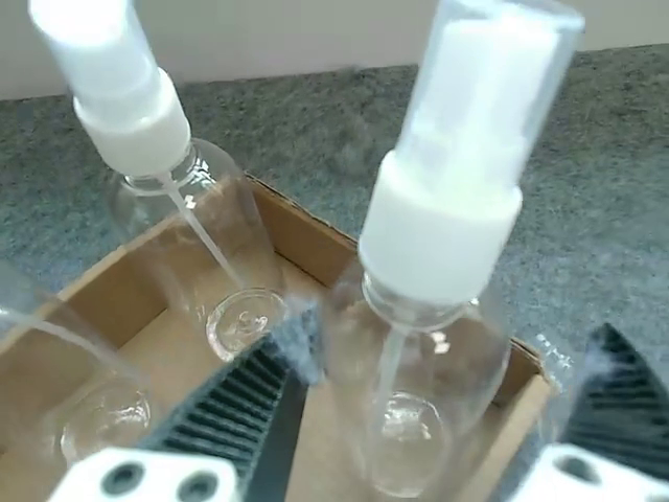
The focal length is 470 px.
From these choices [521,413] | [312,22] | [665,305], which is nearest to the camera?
[521,413]

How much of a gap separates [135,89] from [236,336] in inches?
4.68

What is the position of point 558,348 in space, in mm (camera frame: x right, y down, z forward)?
(86, 38, 182)

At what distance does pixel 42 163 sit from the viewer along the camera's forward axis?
11.75 inches

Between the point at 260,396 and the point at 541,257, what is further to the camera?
the point at 541,257

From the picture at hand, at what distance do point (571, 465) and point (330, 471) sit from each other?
111 millimetres

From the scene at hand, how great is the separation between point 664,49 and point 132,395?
349 mm

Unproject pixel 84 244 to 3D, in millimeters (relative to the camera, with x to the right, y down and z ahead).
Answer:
(-132, -3, 250)

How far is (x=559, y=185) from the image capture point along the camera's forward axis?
0.232 m

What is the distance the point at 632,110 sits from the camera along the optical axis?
259 mm

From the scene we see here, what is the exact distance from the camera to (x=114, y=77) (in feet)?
0.328

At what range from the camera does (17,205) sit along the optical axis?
0.906 feet

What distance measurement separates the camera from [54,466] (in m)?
0.178

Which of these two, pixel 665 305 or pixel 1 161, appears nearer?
pixel 665 305

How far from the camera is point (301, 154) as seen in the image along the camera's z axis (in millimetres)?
273

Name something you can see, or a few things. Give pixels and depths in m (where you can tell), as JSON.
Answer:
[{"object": "cardboard box", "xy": [302, 234], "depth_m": 0.201}, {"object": "capped bottle", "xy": [433, 408]}]

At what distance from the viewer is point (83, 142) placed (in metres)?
0.306

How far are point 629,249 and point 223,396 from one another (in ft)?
0.616
